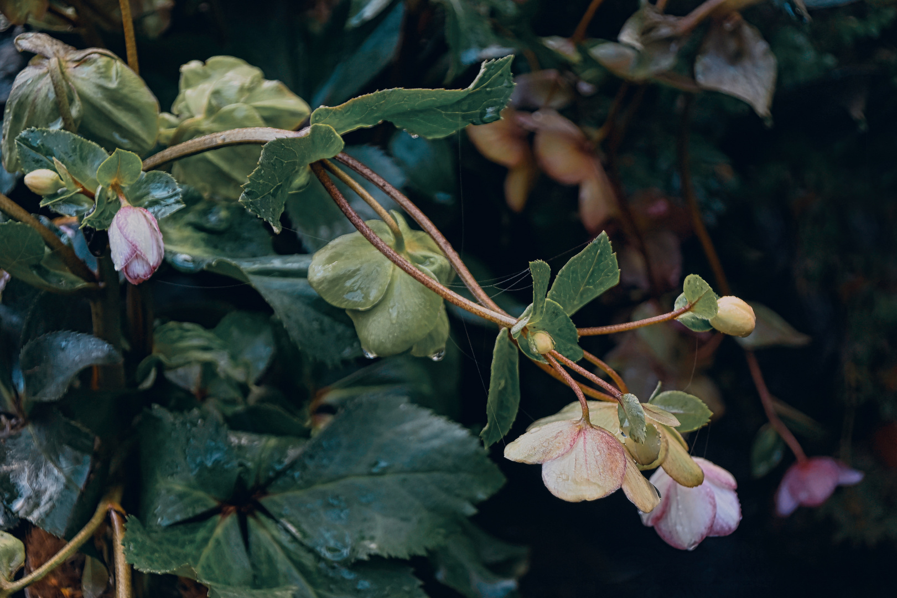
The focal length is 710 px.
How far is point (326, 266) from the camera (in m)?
0.25
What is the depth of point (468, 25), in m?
0.35
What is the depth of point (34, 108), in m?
0.26
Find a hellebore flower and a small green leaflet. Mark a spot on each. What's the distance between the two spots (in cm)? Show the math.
Hellebore flower: pixel (694, 508), depth ≈ 24.2 cm
Small green leaflet: pixel (428, 106), depth ≈ 24.5 cm
Difference across the image ≈ 16.6 cm
Depth difference = 24.5 - 24.2 = 0.3 cm
Straight-line distance = sqrt(difference across the image^2 + depth difference^2) = sqrt(16.6^2 + 0.3^2) = 16.6 cm
